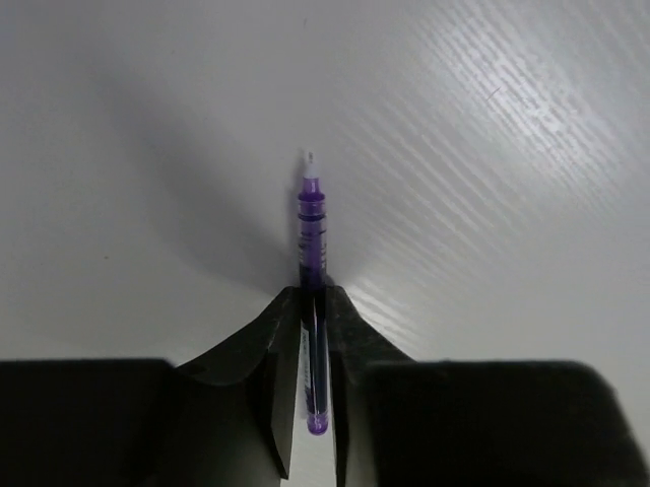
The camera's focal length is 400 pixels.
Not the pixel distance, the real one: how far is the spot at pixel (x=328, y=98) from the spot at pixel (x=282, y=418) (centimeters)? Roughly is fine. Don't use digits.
nine centimetres

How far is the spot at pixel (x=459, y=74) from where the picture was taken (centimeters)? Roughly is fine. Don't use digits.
eleven centimetres

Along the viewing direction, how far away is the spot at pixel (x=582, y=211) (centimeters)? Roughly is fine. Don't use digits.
fourteen centimetres

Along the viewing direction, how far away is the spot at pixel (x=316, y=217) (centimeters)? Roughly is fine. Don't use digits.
thirteen centimetres

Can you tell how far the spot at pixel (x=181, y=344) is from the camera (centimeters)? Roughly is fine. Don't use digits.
fifteen centimetres

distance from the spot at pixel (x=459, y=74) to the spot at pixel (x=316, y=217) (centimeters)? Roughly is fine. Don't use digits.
six centimetres

